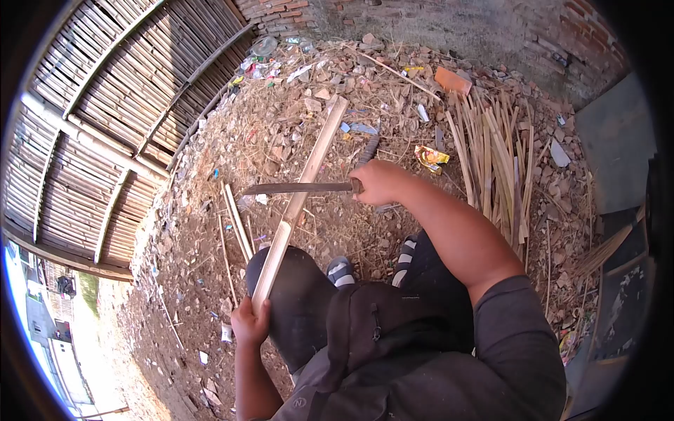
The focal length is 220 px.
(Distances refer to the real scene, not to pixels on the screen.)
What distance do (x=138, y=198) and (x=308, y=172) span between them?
1.660 metres

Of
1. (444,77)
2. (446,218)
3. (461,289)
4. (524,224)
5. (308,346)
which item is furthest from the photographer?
(444,77)

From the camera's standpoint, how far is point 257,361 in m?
0.354

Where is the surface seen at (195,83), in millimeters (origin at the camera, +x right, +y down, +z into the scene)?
(-1054, -945, 1192)

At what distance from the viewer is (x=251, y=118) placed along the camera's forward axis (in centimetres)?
116.8

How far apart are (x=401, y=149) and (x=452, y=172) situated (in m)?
0.244

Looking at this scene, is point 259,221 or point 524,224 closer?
point 524,224

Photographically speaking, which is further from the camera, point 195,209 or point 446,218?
point 195,209

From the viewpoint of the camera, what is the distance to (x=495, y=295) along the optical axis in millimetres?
212

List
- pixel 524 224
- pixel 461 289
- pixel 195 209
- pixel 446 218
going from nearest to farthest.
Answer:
pixel 446 218
pixel 461 289
pixel 524 224
pixel 195 209

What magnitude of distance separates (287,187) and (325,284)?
0.234 meters

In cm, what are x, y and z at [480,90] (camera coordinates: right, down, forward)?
(70.6, -56.1, 74.5)

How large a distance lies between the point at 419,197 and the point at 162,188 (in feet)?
5.653

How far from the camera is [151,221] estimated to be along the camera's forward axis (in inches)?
47.53

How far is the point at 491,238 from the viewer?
25.2 cm

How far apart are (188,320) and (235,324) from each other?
36.67 inches

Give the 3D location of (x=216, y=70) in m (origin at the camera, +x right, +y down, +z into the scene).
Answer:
(-0.946, -1.104, 1.286)

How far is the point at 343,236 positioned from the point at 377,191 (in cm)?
47.8

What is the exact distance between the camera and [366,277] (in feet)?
2.514

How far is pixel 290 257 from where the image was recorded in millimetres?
475

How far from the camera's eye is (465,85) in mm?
748

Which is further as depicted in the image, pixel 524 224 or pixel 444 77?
pixel 444 77

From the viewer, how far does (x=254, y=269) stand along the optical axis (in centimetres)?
44.9
